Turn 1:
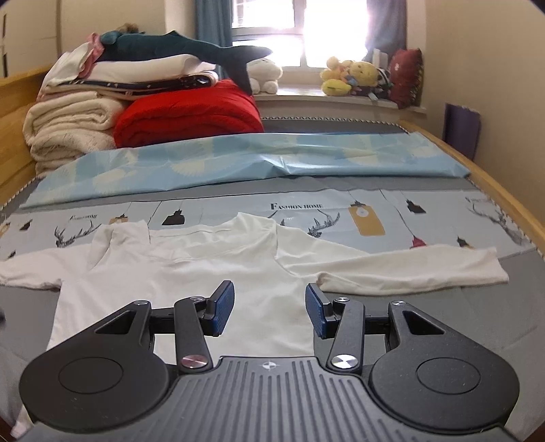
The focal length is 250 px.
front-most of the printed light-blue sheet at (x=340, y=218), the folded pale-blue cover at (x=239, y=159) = the printed light-blue sheet
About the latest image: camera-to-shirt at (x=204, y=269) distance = 45.2 centimetres
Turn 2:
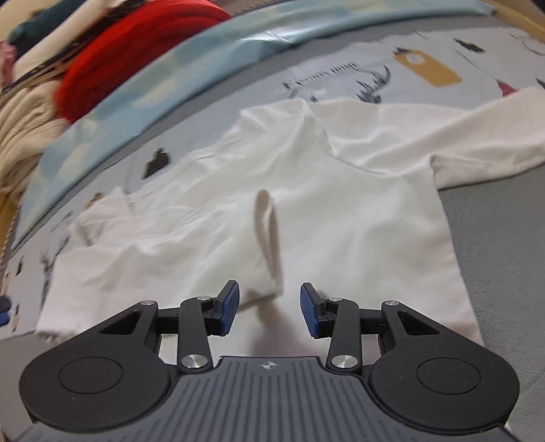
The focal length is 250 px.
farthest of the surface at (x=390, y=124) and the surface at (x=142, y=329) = the surface at (x=390, y=124)
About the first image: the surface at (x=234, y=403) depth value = 4.3 centimetres
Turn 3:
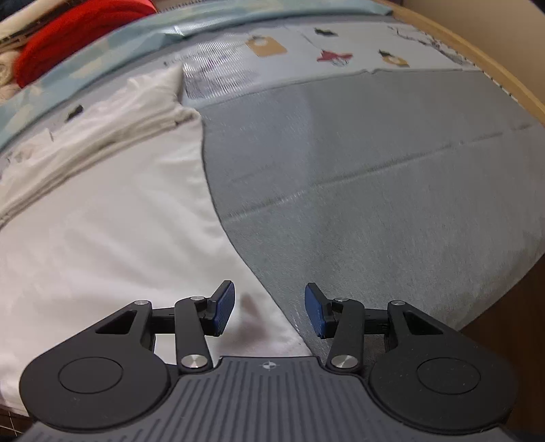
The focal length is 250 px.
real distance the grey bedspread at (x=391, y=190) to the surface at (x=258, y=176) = 13.3 centimetres
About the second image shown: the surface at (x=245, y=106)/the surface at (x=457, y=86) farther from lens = the surface at (x=245, y=106)
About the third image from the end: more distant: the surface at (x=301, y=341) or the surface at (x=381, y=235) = the surface at (x=381, y=235)
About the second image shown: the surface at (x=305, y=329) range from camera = 17.4 centimetres
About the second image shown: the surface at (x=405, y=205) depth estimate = 17.7 centimetres
